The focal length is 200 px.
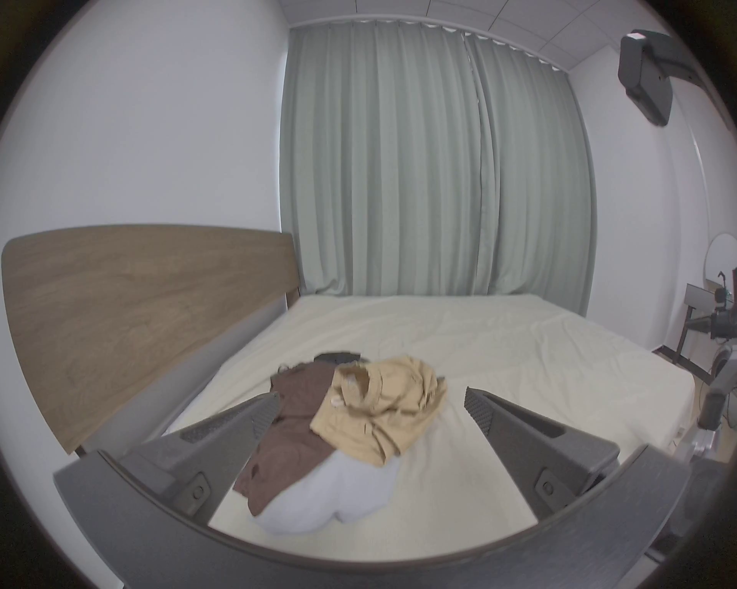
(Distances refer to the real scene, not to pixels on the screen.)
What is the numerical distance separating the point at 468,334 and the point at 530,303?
2.711 feet

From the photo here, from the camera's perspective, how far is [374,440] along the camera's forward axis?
33.4 centimetres

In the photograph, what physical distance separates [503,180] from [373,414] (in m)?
1.763

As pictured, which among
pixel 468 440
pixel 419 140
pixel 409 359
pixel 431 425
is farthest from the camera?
pixel 419 140

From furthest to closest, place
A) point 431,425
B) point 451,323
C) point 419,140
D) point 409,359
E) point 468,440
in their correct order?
point 419,140, point 451,323, point 409,359, point 431,425, point 468,440

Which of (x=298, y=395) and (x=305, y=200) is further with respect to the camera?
(x=305, y=200)

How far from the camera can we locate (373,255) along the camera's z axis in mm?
1444

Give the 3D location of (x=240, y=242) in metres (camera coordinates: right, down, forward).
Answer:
(-0.566, -0.234, 0.771)

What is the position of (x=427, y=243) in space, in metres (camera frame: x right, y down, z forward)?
(0.437, -0.381, 1.403)

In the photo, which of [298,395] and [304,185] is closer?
[298,395]

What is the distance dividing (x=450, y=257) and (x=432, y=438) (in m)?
1.336

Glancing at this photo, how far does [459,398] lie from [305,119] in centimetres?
181.5

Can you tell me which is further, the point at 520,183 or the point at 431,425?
the point at 520,183

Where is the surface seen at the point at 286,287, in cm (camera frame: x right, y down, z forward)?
(-53.2, -4.8, 123.4)

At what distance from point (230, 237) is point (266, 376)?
571mm

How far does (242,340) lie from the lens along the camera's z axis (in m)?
0.802

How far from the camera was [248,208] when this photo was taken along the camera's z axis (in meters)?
0.933

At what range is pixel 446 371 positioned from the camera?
0.590 metres

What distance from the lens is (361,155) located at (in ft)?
4.017

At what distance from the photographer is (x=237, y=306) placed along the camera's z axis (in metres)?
0.728

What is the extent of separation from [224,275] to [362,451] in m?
0.747

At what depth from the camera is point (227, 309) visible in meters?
0.668

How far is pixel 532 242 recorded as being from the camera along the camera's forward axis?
1304 mm
